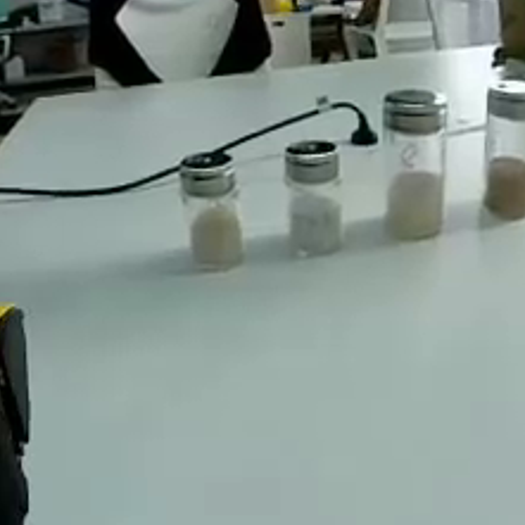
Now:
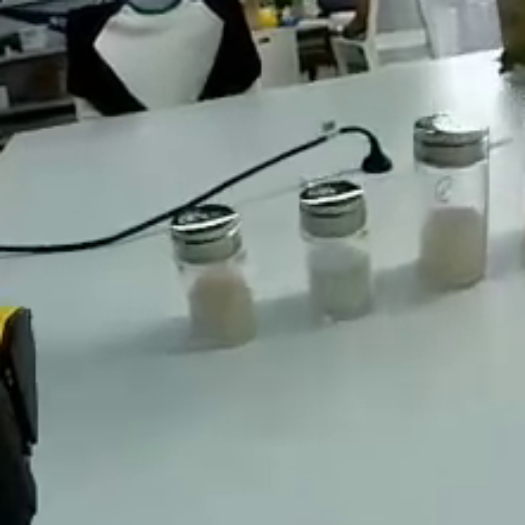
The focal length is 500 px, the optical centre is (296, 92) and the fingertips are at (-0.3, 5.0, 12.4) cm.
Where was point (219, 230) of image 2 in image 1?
[219, 171]
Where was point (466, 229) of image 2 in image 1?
[428, 191]
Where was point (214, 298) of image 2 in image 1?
[211, 231]
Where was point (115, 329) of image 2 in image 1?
[125, 256]
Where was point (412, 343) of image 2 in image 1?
[378, 282]
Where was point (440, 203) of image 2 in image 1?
[406, 167]
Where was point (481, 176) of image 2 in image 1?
[439, 145]
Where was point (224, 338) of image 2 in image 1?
[216, 264]
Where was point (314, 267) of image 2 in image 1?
[294, 212]
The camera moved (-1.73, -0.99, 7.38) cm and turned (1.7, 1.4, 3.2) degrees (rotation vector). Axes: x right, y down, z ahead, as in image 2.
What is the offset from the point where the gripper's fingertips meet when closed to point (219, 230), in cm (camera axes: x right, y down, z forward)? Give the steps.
Match in image 1: (219, 171)
Lens distortion: too large to triangulate
Depth by eye ≈ 28.6 cm
Right of the camera ≈ -4.6 cm
Down from the camera ≈ 8.2 cm
From the fingertips = (right, down, depth) - fingertips = (-4.6, 8.2, 28.6) - (-0.3, 5.0, 12.4) = (-4.3, 3.2, 16.2) cm
Between the fingers? no
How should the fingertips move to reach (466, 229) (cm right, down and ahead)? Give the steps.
Match in image 1: (428, 191)
Lens distortion: too large to triangulate
Depth by eye ≈ 32.6 cm
Right of the camera ≈ 11.9 cm
Down from the camera ≈ 9.6 cm
From the fingertips = (right, down, depth) - fingertips = (11.9, 9.6, 32.6) - (-0.3, 5.0, 12.4) = (12.2, 4.6, 20.2) cm
Between the fingers? no
